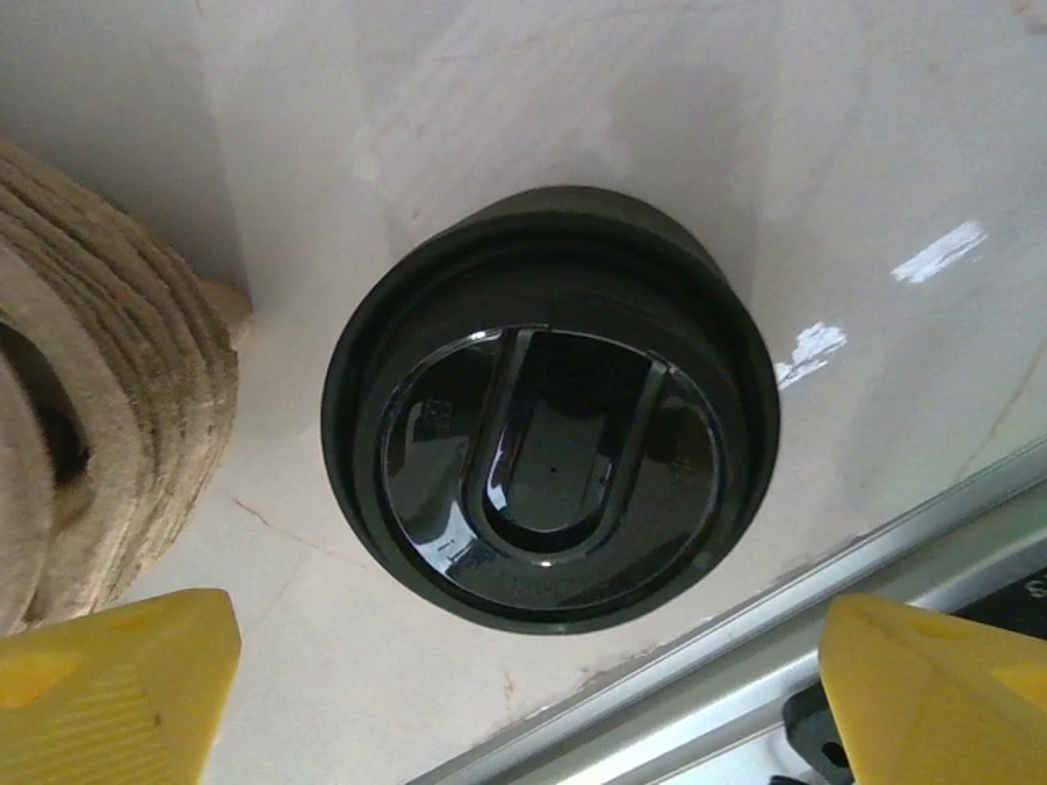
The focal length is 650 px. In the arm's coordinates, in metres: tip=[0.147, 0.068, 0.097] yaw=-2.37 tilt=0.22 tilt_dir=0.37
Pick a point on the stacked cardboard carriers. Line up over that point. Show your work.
Stacked cardboard carriers: at (97, 378)
Where the gripper would land: (559, 521)
Error right in the picture ≈ -0.080 m
Error up in the picture ≈ 0.027 m
Picture right, in the arm's axes = (cos(yaw), sin(yaw)) = (cos(-2.37), sin(-2.37)) = (-0.717, -0.697)
Picture up, in the arm's axes = (-sin(yaw), cos(yaw)) = (0.697, -0.717)
Move = error right × picture right + error up × picture up = -0.080 × (-0.717, -0.697) + 0.027 × (0.697, -0.717) = (0.076, 0.036) m
Goal = tip + move = (0.147, 0.068) + (0.076, 0.036) = (0.223, 0.104) m
Distance to move = √(0.076² + 0.036²) = 0.084 m
Already lined up (within 0.02 m)? 0.084 ≥ 0.02, so no
